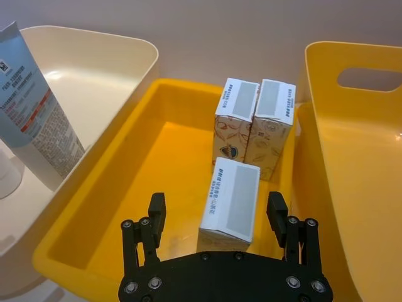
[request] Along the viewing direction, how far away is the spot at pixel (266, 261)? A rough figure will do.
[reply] About 118mm.
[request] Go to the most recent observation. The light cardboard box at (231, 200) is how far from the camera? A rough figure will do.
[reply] About 173mm.
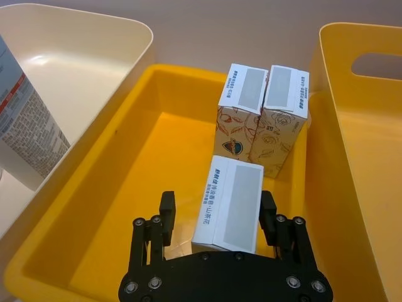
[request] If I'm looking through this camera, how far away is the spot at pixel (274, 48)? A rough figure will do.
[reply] About 329mm.
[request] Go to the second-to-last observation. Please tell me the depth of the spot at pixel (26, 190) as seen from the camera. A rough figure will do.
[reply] About 292mm.
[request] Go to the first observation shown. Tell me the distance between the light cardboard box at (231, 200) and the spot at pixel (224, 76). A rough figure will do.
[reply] About 273mm.
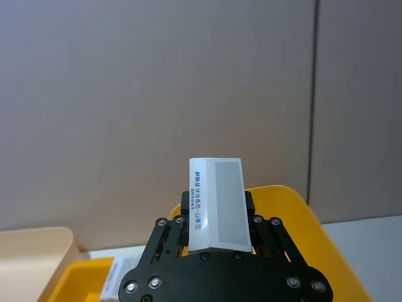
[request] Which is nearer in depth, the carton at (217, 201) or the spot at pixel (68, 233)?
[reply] The carton at (217, 201).
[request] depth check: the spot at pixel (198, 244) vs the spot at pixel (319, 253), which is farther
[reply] The spot at pixel (319, 253).
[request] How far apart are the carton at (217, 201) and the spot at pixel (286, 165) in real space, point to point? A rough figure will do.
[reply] About 287mm.
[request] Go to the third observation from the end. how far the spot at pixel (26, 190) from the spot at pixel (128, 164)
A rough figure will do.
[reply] About 133mm.
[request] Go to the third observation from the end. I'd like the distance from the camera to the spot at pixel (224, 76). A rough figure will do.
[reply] About 398mm.
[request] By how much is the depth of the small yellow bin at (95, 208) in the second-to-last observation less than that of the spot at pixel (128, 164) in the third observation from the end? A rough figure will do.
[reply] 56mm.
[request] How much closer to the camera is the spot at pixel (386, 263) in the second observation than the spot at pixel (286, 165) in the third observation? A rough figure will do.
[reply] 173mm.
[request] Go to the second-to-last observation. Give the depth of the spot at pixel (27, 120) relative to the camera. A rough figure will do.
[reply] About 182mm.
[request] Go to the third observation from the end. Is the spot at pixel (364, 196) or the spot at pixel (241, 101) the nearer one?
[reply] The spot at pixel (241, 101).
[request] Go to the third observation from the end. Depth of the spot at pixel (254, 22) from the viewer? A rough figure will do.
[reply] About 324mm.
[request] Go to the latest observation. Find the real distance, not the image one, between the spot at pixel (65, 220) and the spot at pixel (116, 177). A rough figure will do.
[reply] About 154mm.
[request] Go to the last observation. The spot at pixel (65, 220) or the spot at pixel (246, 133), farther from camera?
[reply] The spot at pixel (65, 220).
